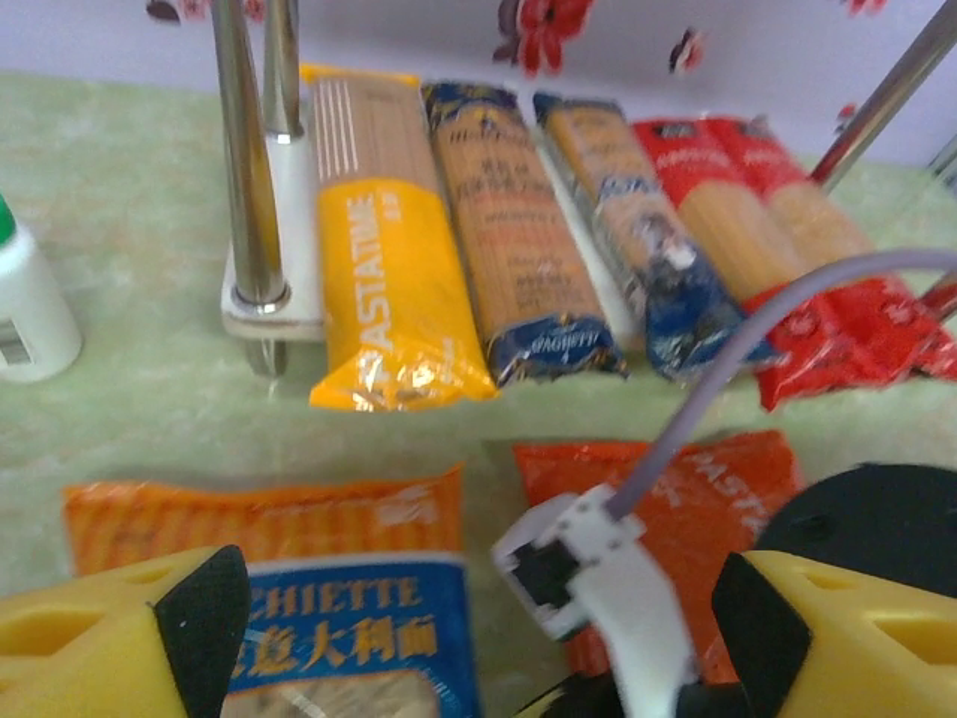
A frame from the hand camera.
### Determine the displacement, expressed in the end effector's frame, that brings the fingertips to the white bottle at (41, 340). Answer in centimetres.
Left by 23.9 centimetres, down by 7.1 centimetres, forward by 20.3 centimetres.

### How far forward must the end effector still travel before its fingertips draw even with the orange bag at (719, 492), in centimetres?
17.9 centimetres.

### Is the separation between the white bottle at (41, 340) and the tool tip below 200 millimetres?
No.

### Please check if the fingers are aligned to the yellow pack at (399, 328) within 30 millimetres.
No.

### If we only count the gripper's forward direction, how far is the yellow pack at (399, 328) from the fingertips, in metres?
0.185 metres.

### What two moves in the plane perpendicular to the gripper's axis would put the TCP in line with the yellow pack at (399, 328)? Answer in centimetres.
Left by 4.3 centimetres, down by 5.3 centimetres.

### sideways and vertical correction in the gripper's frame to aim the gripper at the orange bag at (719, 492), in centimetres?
Right by 12.8 centimetres, down by 14.9 centimetres.

